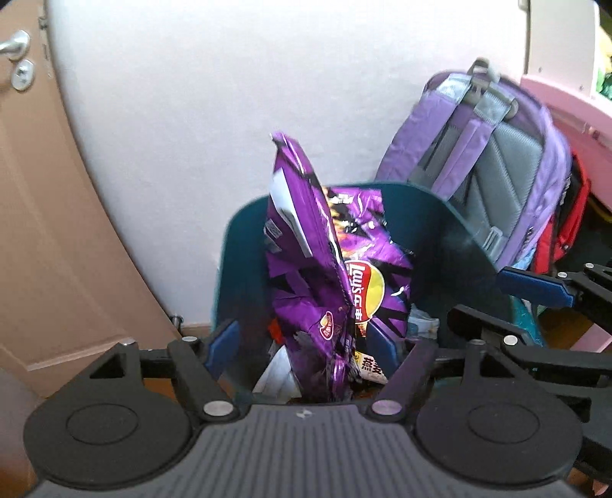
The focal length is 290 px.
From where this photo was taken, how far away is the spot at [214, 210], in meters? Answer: 0.597 m.
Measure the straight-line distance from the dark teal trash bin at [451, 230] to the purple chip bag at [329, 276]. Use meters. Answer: 0.155 m.
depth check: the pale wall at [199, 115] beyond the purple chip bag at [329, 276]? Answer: Yes.
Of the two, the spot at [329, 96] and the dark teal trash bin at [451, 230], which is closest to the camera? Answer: The dark teal trash bin at [451, 230].
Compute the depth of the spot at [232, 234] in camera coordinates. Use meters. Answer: 0.258 m.
